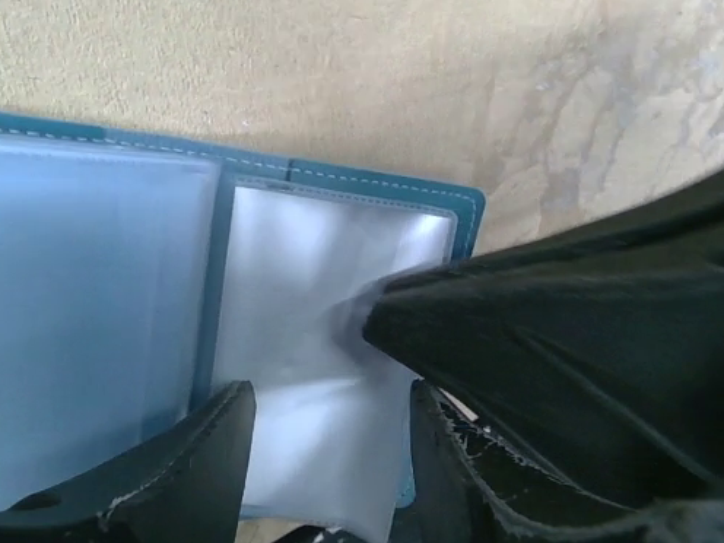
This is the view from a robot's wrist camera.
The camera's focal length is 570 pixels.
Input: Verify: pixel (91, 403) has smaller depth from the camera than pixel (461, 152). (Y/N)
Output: Y
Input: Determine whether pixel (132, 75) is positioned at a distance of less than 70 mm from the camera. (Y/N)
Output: N
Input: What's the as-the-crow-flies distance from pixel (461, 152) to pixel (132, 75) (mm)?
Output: 103 mm
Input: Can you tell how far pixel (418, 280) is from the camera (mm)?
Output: 141 mm
